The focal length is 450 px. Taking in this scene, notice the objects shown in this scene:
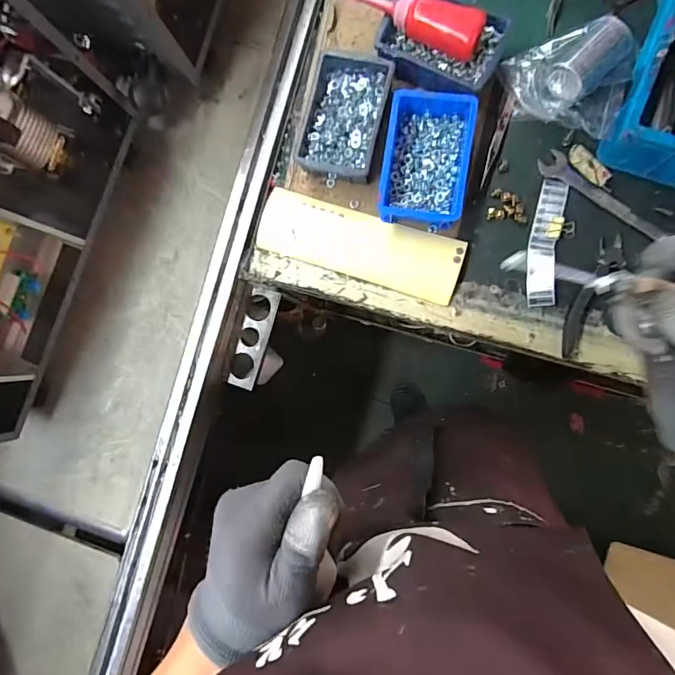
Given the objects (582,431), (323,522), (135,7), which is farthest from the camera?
(582,431)

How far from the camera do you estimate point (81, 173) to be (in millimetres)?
635

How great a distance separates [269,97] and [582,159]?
0.414 meters

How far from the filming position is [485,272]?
1.830ft

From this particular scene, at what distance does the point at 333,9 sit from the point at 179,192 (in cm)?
31.5

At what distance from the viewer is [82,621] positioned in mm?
632

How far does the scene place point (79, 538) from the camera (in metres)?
0.638

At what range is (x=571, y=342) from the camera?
532mm

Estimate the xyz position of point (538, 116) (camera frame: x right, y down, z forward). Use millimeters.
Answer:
(241, -265, 538)

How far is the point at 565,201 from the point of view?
21.43 inches

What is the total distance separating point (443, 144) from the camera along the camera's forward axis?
55.2 centimetres

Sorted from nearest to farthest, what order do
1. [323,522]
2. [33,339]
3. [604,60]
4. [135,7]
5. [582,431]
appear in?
[323,522]
[135,7]
[604,60]
[33,339]
[582,431]

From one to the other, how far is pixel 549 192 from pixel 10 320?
697 mm

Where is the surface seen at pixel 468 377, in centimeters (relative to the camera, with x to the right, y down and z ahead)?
(37.1, 11.3, 127.2)

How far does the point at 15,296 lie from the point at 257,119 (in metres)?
0.391

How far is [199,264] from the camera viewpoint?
2.041ft

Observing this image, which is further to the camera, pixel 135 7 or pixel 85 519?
pixel 85 519

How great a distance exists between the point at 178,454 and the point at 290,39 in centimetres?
59.5

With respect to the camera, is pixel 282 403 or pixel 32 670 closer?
pixel 32 670

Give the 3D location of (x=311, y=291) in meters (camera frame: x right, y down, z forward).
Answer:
(-0.035, -0.061, 0.589)

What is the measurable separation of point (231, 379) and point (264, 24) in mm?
503

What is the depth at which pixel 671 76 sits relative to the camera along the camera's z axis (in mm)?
500

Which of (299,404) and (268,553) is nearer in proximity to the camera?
(268,553)
